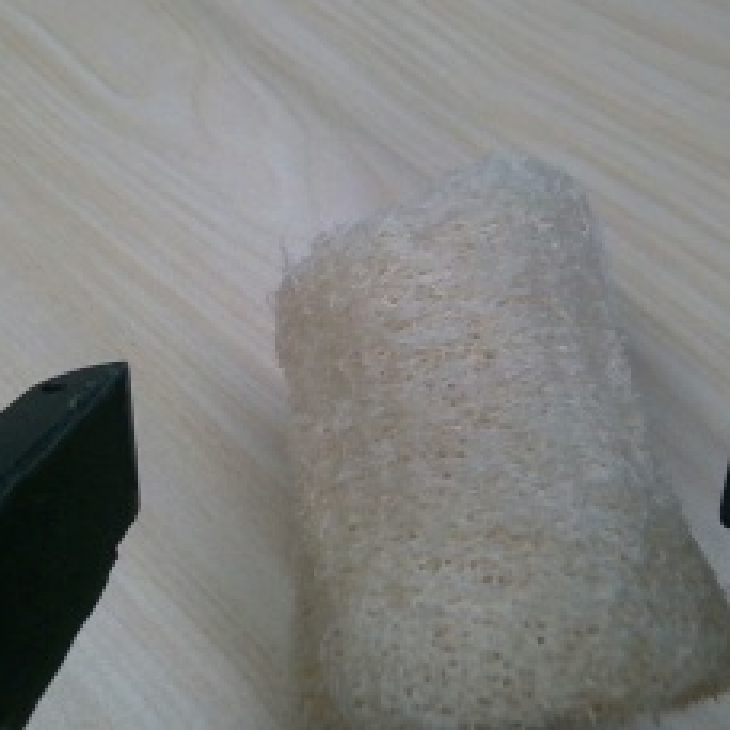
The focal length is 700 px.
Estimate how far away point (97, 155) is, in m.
0.181
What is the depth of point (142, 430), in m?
0.152
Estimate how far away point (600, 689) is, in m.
0.078
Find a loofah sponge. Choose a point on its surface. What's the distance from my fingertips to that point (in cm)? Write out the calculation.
Where the fingertips would meet: at (415, 386), depth ≈ 11.2 cm
Loofah sponge: at (513, 606), depth ≈ 8.0 cm
Ahead = object depth − fingertip depth = 8.0 − 11.2 = -3.2 cm
Right of the fingertips ≈ 0.9 cm
Down from the fingertips ≈ 2.4 cm
Straight-line distance = √(ahead² + right² + down²) = √((-3.2)² + 0.9² + 2.4²) = 4.1 cm
